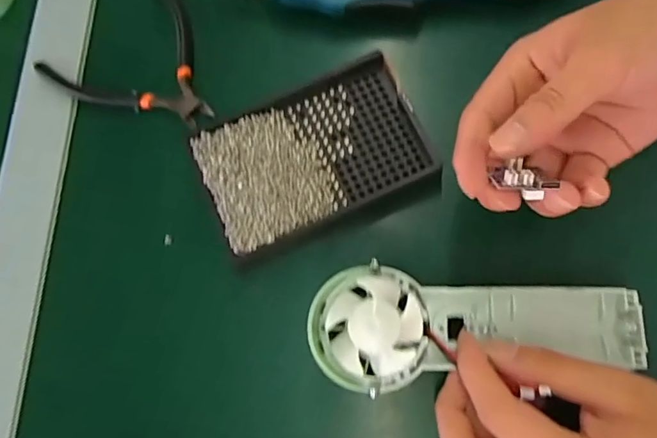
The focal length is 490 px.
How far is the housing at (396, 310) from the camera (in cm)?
26.2
